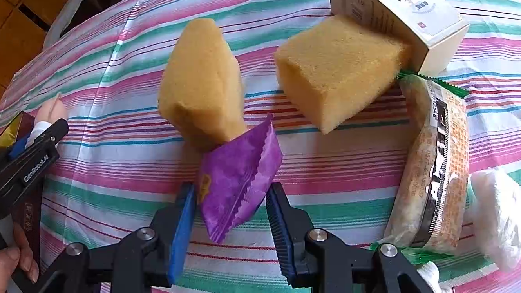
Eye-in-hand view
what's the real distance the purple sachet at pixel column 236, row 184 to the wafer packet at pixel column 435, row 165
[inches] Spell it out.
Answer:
Four inches
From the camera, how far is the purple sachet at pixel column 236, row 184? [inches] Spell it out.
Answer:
Four inches
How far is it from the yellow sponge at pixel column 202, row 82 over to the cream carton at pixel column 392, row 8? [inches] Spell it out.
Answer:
Five inches
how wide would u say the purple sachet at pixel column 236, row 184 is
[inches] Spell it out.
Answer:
Two inches
